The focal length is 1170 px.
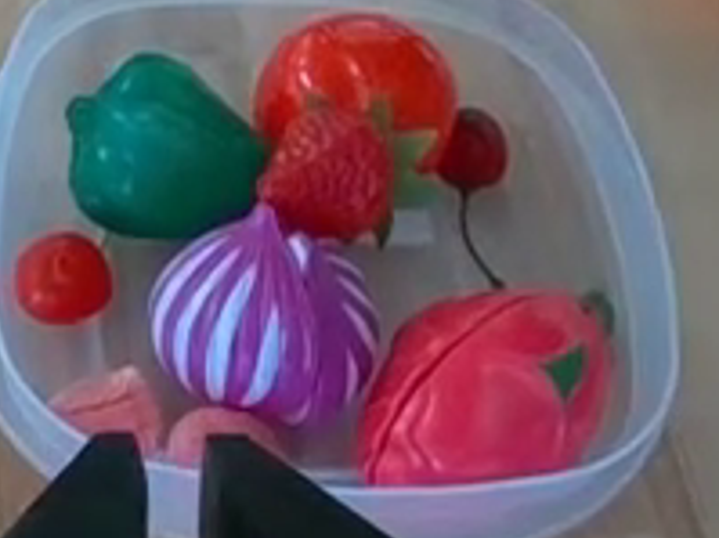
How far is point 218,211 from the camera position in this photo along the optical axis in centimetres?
31.4

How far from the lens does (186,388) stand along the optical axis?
29.2 cm

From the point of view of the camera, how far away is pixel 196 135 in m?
0.309

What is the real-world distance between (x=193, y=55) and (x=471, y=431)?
167 mm

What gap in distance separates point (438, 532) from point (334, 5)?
198 mm

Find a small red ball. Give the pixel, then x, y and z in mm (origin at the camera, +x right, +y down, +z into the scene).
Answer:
(66, 276), at (-78, 2, 307)

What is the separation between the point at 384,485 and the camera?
278 mm

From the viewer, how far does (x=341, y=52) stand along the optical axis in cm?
32.3

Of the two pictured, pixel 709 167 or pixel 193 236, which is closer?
pixel 193 236

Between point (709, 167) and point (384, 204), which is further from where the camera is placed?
point (709, 167)

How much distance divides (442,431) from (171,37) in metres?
0.173

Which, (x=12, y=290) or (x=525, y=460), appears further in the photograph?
(x=12, y=290)

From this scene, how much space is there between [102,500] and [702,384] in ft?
0.958

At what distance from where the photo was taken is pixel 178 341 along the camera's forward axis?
0.284m

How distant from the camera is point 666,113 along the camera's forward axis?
0.412 meters

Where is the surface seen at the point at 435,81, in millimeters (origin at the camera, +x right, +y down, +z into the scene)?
(19, -51, 332)

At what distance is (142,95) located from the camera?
30.9 centimetres

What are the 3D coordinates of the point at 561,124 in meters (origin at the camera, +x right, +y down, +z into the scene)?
(0.061, -0.046, 0.398)
